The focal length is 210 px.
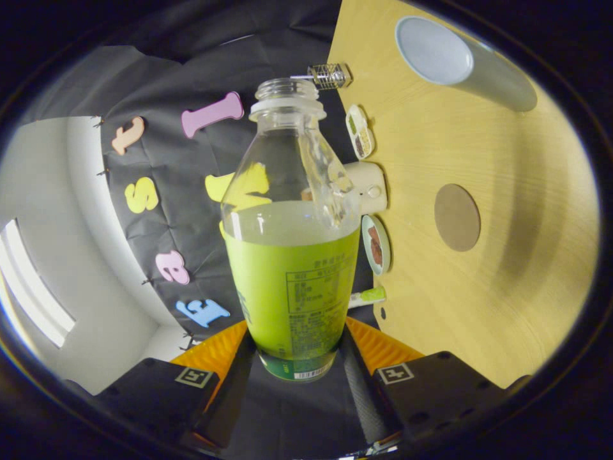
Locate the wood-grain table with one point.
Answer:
[521, 287]

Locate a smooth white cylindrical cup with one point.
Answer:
(461,60)

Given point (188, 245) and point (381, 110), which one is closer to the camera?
point (381, 110)

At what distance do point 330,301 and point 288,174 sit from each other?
66 mm

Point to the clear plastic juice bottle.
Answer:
(291, 255)

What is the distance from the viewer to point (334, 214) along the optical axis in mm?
79

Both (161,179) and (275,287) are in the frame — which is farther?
(161,179)

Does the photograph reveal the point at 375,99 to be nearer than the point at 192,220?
Yes

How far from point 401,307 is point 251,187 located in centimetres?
71.8

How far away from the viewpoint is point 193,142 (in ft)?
2.35

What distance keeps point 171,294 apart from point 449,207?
1.43m

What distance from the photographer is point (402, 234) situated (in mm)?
533

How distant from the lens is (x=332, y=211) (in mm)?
78

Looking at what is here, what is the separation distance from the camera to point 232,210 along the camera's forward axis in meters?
0.08

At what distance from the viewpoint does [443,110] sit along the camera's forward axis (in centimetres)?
18.6

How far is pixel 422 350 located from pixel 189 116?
1.29 metres

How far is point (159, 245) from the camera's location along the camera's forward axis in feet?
2.99

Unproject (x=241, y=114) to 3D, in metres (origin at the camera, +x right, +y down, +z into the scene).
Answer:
(-0.254, -0.535, 0.666)

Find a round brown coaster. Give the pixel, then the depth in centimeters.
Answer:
(456, 217), 25.7 centimeters

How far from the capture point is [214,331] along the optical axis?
44.83 inches

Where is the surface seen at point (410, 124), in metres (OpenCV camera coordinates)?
(0.202, -0.231, 0.305)
